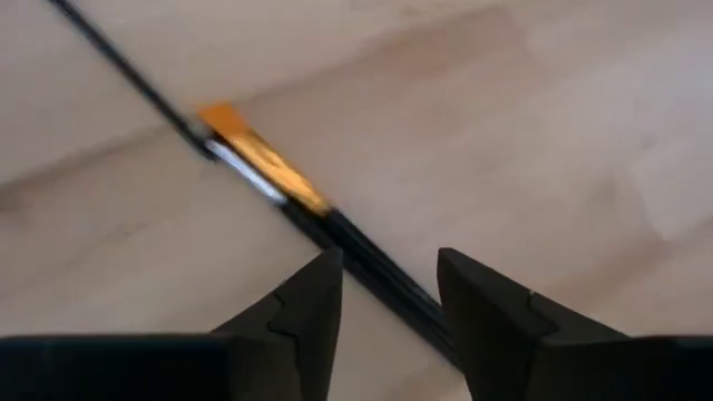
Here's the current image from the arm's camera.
the spot at [210, 307] depth value:
4.9 inches
distance the spot at [676, 212] to the thin paintbrush at [267, 173]:
7.5 inches
the thin paintbrush at [267, 173] z distance from camera:
5.2 inches
